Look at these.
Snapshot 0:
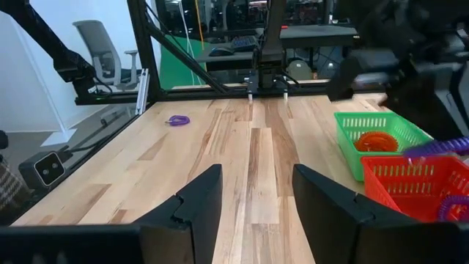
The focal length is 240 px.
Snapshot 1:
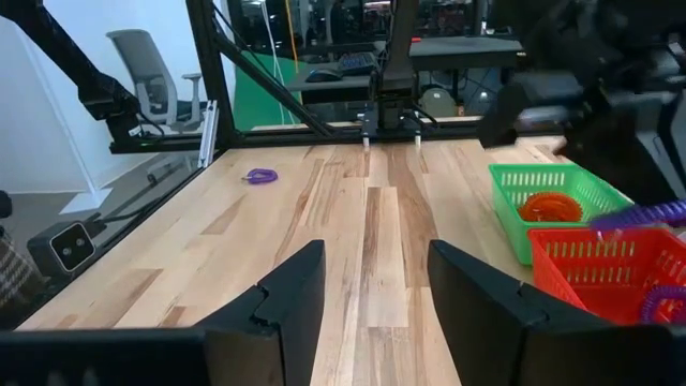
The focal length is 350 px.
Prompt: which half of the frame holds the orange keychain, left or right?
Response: Right.

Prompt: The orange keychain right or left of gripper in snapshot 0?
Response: Right.

